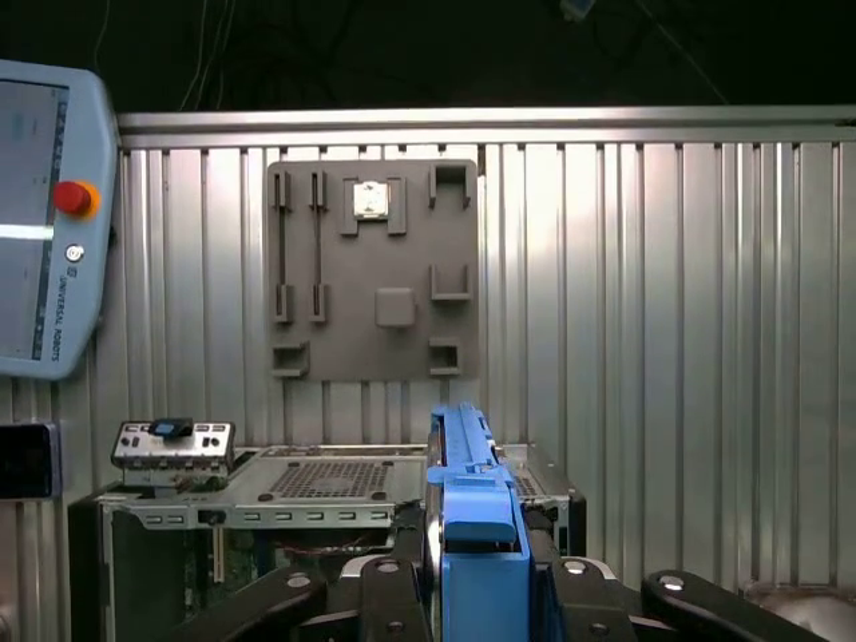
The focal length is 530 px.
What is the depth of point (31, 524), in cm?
53.7
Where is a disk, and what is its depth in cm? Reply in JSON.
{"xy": [470, 515], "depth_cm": 13.1}
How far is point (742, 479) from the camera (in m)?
0.534
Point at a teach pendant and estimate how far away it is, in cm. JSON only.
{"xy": [42, 214], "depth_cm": 49.6}
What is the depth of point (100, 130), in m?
0.491
